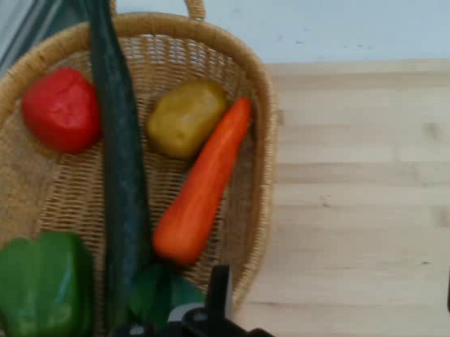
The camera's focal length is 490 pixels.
Camera distance of the basket?

46.3 cm

Estimate the red vegetable located at (59, 105)'s real width, not how big it looks in the image.

7.3 cm

